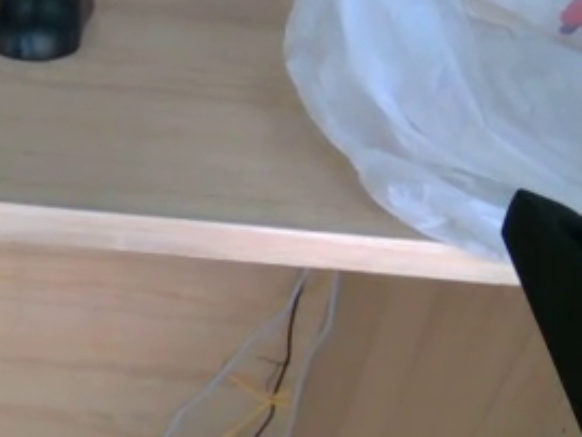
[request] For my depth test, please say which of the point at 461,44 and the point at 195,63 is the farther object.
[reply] the point at 195,63
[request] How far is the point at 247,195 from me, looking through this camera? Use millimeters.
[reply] 301 mm
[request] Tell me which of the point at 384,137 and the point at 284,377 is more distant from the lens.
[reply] the point at 284,377
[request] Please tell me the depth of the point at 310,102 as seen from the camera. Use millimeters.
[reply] 339 mm
